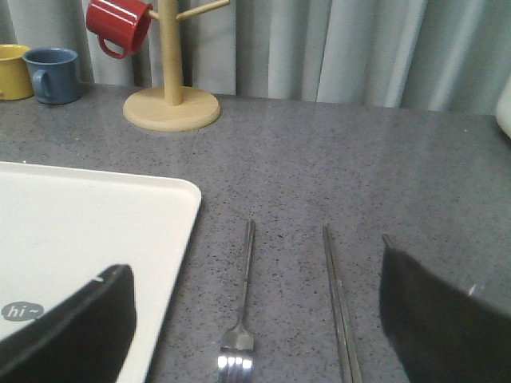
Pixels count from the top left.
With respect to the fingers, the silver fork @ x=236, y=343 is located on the left.
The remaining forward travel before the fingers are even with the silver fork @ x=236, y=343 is 139 mm.
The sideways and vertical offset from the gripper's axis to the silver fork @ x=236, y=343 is 16 mm left and 148 mm down.
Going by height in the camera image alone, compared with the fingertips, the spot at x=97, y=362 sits lower.
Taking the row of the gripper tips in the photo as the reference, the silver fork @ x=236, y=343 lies below it.
